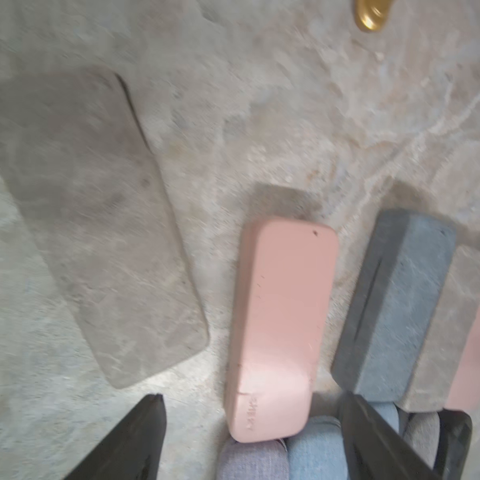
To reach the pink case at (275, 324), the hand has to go right.
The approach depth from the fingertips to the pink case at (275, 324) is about 87 millimeters.
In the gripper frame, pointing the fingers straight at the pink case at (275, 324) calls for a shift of 15 millimeters right and 42 millimeters down.
